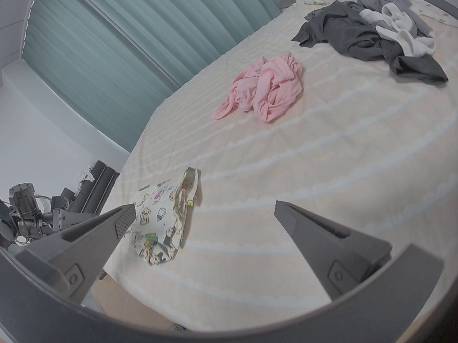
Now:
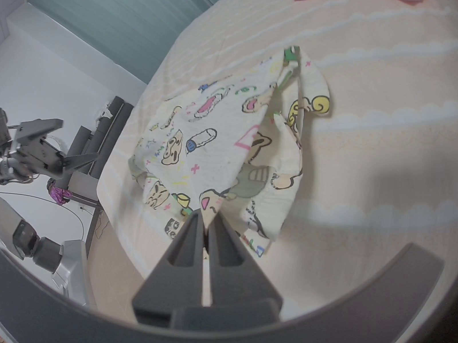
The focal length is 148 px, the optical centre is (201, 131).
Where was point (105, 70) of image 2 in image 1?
[88, 135]
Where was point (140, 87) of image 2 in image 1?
[121, 154]
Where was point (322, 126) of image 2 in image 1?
[194, 211]
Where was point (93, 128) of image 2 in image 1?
[76, 190]
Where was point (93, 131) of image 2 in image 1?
[76, 193]
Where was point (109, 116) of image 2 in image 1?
[92, 179]
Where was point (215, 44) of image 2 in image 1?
[171, 144]
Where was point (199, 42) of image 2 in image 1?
[164, 134]
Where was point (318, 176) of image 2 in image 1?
[189, 230]
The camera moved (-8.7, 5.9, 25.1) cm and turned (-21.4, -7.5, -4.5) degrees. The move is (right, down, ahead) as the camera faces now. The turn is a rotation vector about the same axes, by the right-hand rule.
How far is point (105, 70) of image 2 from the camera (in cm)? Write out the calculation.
Same point in image 1: (88, 135)
Lens distortion: too large to triangulate
Depth ≈ 186.6 cm
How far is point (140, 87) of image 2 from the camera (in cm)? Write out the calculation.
Same point in image 1: (121, 154)
Lens distortion: too large to triangulate
Depth ≈ 223.5 cm
